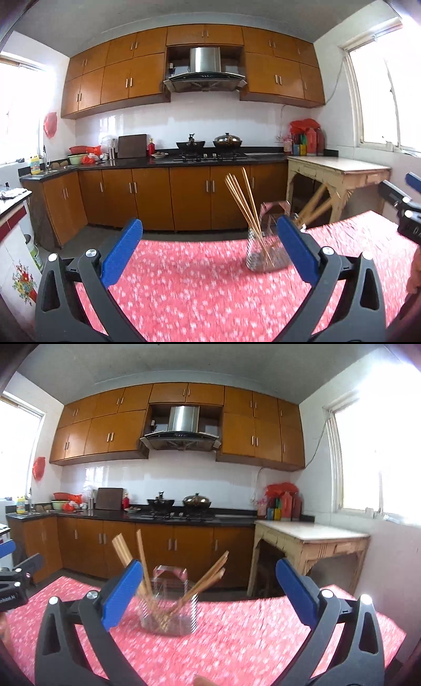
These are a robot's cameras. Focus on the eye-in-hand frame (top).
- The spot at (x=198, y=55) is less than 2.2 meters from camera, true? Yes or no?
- Yes
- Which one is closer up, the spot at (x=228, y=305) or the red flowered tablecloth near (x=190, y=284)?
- In the depth comparison of the spot at (x=228, y=305) and the red flowered tablecloth near (x=190, y=284), the closer one is the spot at (x=228, y=305).
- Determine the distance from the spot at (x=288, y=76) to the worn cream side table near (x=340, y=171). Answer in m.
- The distance separating the spot at (x=288, y=76) and the worn cream side table near (x=340, y=171) is roughly 1.37 meters.
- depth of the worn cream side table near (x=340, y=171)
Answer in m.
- The depth of the worn cream side table near (x=340, y=171) is 0.73 meters.
